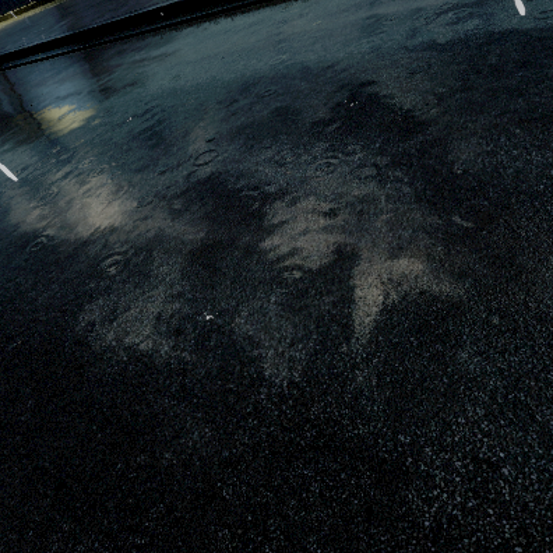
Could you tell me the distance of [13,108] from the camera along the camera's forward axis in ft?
26.6

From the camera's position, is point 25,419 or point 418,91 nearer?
point 25,419

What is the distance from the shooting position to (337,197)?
9.84 ft

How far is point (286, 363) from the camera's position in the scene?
7.00 feet

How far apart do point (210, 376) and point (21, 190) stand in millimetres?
4024

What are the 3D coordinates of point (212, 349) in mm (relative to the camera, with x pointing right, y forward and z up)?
(-347, 2332, -397)

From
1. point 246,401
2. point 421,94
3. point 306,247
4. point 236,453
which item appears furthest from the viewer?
point 421,94

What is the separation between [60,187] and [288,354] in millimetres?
3628

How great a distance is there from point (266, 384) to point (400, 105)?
2587 millimetres

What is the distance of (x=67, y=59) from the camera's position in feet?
32.0

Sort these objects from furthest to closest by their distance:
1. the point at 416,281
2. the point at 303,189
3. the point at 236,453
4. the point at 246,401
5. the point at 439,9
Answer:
the point at 439,9
the point at 303,189
the point at 416,281
the point at 246,401
the point at 236,453

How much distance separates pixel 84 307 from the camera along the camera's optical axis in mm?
2941

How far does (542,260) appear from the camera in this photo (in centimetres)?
217

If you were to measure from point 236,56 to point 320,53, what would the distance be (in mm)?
1396

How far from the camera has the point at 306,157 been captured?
350cm

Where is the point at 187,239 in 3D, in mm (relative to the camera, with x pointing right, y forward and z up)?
(-648, 3171, 254)

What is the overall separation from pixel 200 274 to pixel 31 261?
1793 mm

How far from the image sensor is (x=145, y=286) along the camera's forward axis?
9.54 feet

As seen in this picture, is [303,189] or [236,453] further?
[303,189]

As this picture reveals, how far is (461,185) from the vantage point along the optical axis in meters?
2.73

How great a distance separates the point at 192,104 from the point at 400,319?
401 centimetres

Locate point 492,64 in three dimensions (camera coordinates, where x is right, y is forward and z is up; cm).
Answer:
(160, 365, 158)

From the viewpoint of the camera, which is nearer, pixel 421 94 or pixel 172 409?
pixel 172 409
